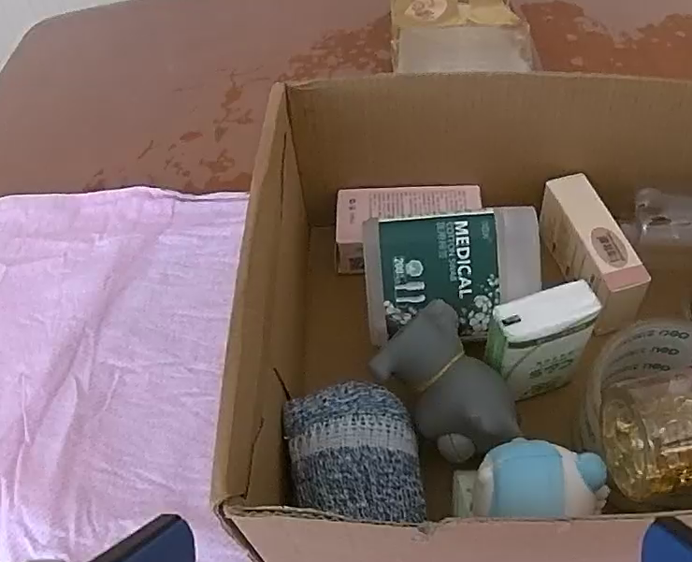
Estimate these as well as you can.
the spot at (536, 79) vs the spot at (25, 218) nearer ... The spot at (536, 79)
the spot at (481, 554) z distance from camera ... 21.4 cm
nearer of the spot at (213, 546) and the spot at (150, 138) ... The spot at (213, 546)
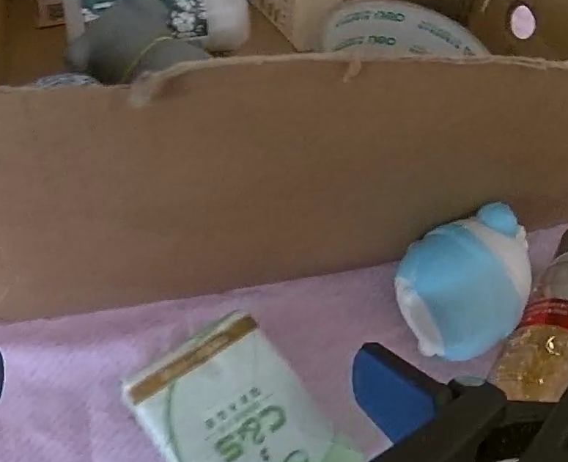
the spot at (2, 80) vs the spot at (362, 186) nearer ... The spot at (362, 186)
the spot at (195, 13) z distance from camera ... 22.3 cm
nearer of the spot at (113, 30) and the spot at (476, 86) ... The spot at (476, 86)
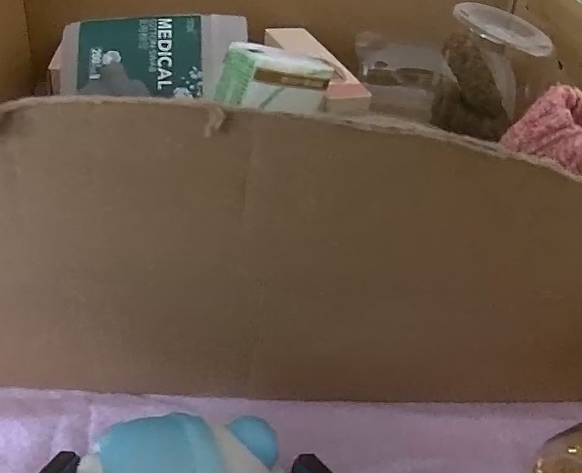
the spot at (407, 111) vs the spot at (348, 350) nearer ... The spot at (348, 350)
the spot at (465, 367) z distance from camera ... 16.0 cm
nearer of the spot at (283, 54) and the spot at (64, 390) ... The spot at (64, 390)
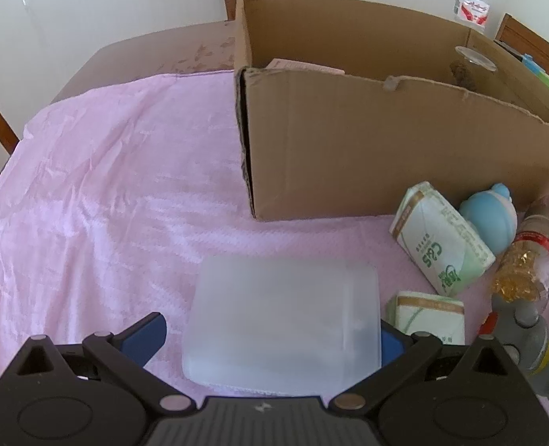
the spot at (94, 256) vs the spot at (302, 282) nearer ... The spot at (302, 282)
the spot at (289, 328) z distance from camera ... 11.2 cm
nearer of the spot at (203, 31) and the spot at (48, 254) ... The spot at (48, 254)
